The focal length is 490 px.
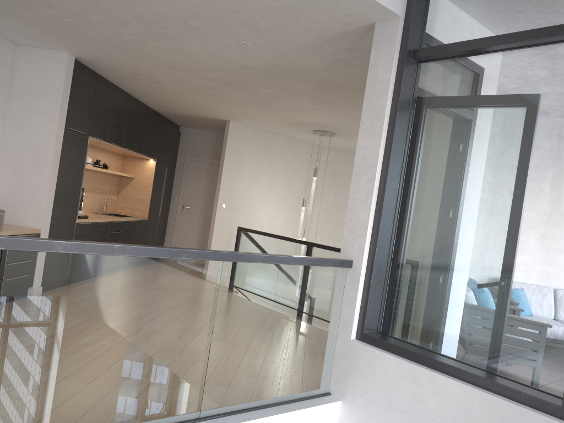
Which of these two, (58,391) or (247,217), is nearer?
(58,391)

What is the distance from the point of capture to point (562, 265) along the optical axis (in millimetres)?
2426

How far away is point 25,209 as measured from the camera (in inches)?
210

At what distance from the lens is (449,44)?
2.96 meters

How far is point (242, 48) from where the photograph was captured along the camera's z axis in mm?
4282

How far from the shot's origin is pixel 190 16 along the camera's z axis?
370cm

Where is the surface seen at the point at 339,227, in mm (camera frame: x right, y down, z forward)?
(1139, 311, 9662)

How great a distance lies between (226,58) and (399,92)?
2097 millimetres

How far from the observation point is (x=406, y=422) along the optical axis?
9.12 feet

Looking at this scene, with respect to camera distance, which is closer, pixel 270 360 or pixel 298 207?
pixel 270 360

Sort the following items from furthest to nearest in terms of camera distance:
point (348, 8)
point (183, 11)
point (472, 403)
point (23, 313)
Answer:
point (183, 11), point (348, 8), point (472, 403), point (23, 313)

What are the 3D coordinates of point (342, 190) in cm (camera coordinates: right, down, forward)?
(120, -41, 966)

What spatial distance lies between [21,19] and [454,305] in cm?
434

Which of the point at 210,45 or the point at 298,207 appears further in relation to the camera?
the point at 298,207

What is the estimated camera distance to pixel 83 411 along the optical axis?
215 cm

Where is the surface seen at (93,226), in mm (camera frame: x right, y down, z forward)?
(-2533, 197, 6577)

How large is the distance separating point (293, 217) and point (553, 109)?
6.98 m

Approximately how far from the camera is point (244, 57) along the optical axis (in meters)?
4.51

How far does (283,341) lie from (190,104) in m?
5.16

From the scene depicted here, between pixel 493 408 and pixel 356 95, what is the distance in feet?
11.9

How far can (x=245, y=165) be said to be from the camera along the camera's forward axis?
8.50 meters

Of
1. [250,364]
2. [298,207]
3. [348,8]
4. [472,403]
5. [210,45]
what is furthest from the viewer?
[298,207]

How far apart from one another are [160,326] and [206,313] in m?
0.26
